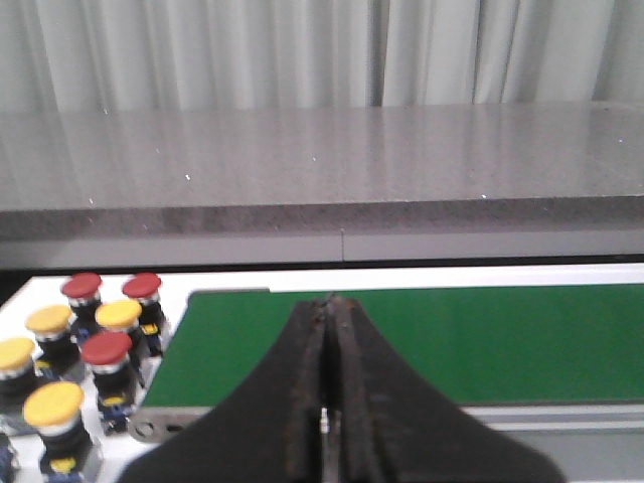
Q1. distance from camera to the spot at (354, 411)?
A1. 7.6 cm from the camera.

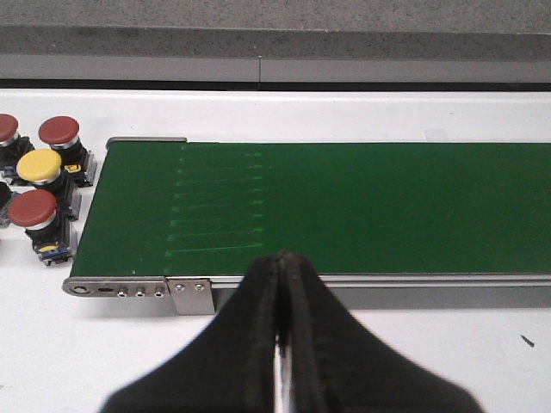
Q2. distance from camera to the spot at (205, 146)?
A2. 42.2 cm from the camera.

